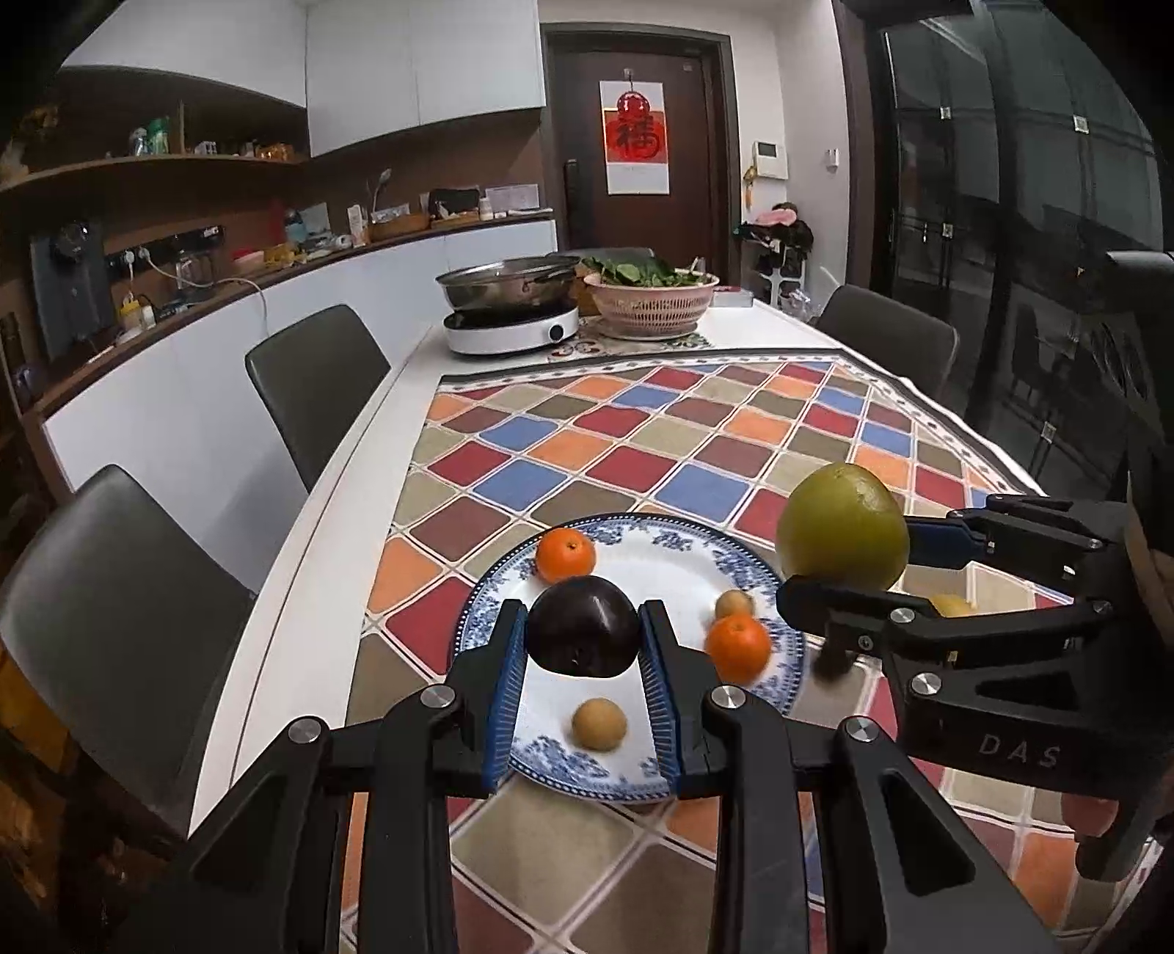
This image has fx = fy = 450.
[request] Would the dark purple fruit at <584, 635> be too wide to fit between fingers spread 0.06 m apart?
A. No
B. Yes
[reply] A
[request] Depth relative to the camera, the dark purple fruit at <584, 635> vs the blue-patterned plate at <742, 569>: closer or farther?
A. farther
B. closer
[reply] B
